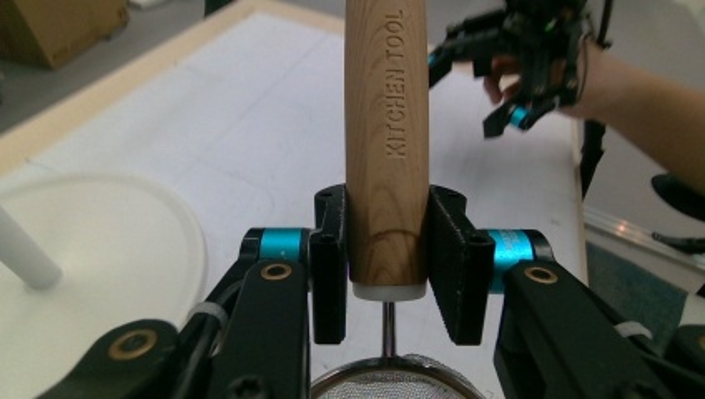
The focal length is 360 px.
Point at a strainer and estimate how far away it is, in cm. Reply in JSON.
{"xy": [393, 376], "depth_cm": 8.9}
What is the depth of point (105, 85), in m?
0.425
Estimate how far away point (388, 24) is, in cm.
9.5
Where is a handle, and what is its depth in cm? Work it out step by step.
Pixel: (384, 22)
Opposite edges: (346, 151), (428, 151)
Size in the image = 428 − 346 = 82 px
Real size ≈ 2.3 cm
Depth = focal length × real size ÷ size in the image = 360 × 2.3 ÷ 82 = 10.1 cm
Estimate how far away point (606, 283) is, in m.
0.409
